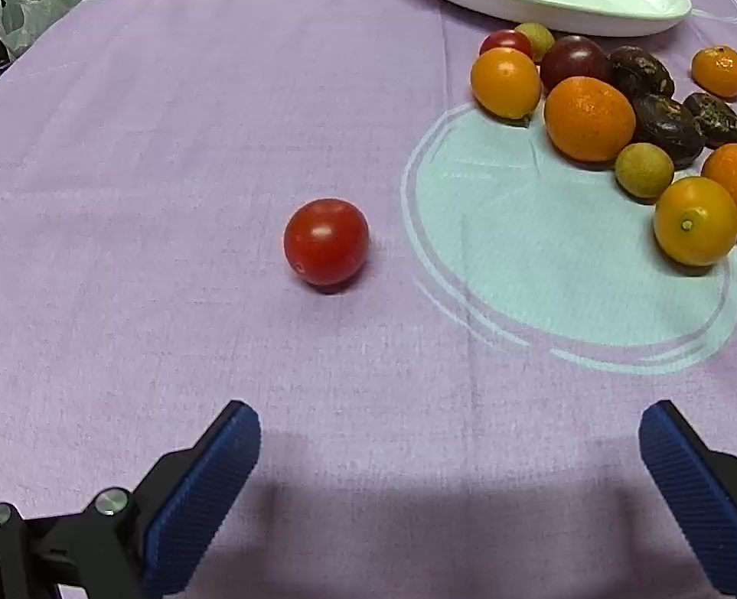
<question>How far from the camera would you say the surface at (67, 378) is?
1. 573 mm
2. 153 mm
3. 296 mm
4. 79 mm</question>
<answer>2</answer>
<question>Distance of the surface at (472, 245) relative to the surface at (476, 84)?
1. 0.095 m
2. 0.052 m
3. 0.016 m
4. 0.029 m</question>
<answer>1</answer>
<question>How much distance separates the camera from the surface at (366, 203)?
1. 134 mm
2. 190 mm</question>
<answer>2</answer>
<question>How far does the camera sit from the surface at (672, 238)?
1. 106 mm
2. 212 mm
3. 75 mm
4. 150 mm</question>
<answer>4</answer>
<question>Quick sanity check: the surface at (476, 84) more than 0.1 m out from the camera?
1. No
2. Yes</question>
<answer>2</answer>
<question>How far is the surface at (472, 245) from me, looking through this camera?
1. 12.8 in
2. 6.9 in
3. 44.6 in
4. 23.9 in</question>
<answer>2</answer>
